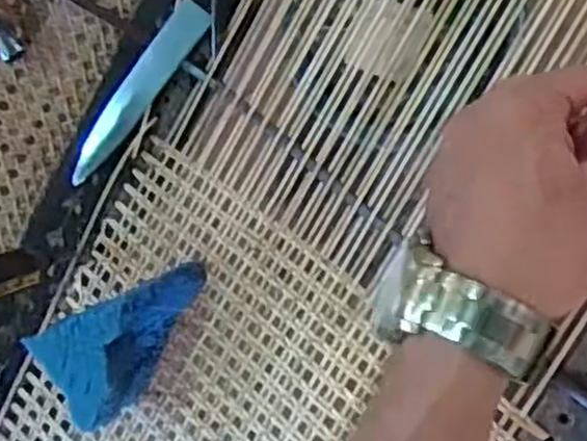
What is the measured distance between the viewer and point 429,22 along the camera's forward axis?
395 mm

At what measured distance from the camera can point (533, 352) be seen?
0.25 metres

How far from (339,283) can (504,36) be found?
0.536ft

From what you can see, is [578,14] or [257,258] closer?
[578,14]

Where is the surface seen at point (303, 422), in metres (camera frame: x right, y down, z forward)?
(0.008, 0.113, 0.422)

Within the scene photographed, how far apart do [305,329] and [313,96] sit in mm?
136

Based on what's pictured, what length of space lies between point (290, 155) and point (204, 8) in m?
0.11

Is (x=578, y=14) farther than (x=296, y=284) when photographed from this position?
No

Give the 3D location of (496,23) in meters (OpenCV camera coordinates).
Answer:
(0.108, -0.105, 0.369)

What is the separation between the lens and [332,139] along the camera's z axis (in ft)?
1.38

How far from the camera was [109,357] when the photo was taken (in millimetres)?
434

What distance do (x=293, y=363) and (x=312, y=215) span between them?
85 millimetres

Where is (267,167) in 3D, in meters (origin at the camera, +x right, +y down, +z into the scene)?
(-0.014, -0.032, 0.442)

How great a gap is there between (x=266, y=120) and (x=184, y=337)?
5.70 inches

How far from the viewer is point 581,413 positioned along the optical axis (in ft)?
1.12

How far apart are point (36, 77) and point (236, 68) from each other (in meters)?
0.13

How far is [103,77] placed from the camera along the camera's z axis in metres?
0.48

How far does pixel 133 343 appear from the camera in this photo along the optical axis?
1.474 ft

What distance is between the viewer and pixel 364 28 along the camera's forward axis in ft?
1.36

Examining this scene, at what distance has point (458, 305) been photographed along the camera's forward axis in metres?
0.26
